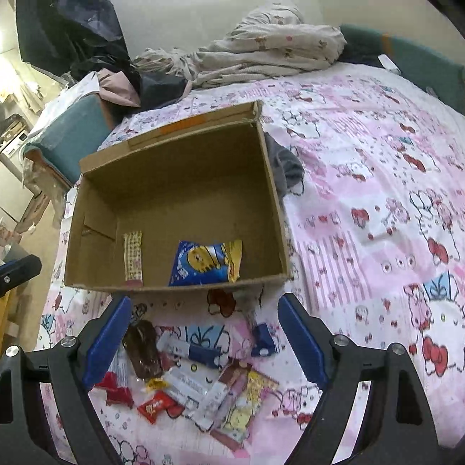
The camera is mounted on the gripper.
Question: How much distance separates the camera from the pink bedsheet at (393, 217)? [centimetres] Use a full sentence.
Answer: Relative to the camera, the pink bedsheet at (393, 217) sits at a depth of 22.6 centimetres.

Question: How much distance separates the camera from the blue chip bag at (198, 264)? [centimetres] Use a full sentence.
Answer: Relative to the camera, the blue chip bag at (198, 264) sits at a depth of 27.7 centimetres.

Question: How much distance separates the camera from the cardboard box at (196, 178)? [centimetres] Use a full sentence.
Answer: Relative to the camera, the cardboard box at (196, 178) sits at a depth of 34.0 centimetres.

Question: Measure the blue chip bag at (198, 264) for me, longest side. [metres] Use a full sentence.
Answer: The longest side of the blue chip bag at (198, 264) is approximately 0.088 metres.

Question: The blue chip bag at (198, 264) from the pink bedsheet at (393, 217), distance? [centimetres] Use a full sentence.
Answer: The Euclidean distance from the blue chip bag at (198, 264) to the pink bedsheet at (393, 217) measures 28.6 centimetres.

